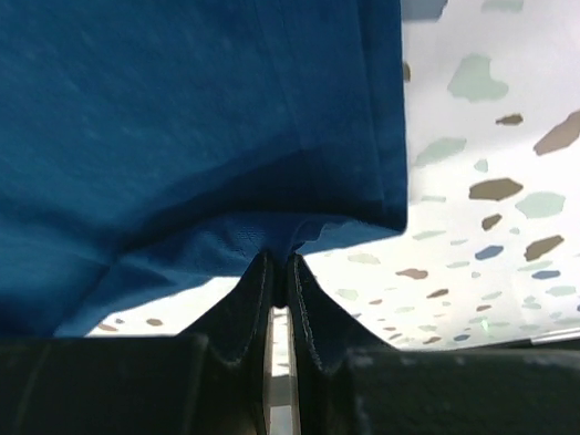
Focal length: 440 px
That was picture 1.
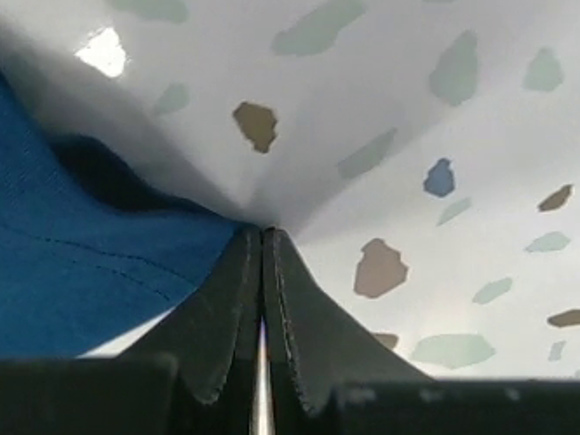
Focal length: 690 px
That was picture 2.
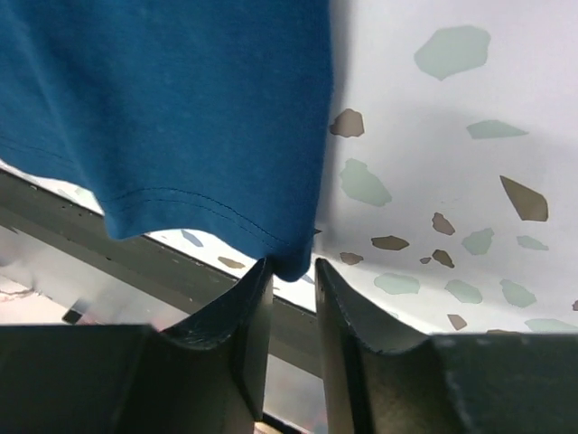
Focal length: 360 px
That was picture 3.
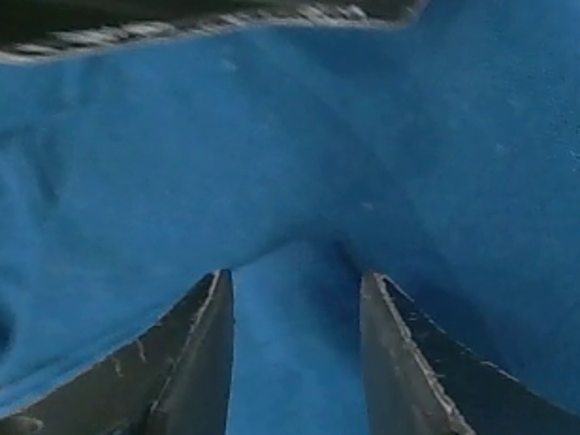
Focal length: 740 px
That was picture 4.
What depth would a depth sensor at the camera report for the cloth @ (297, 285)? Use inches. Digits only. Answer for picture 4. 7.0
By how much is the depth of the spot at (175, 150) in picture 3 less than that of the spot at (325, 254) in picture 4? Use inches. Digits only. 2.0
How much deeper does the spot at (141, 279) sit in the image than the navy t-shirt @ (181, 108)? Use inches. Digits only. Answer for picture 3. 7.2
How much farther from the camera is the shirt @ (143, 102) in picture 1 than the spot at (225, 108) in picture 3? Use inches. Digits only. 1.2
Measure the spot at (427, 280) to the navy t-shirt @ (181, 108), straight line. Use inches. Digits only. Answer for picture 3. 4.3
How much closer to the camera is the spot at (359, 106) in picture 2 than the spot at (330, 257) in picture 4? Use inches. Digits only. 1.9
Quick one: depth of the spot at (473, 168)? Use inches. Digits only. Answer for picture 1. 6.6
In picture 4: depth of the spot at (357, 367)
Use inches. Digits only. 7.0
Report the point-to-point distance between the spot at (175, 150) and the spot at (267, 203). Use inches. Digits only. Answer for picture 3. 1.5
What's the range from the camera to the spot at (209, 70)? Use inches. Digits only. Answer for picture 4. 7.2
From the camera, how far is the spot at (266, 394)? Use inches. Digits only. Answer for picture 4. 7.6
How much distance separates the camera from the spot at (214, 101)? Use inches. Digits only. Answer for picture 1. 5.2
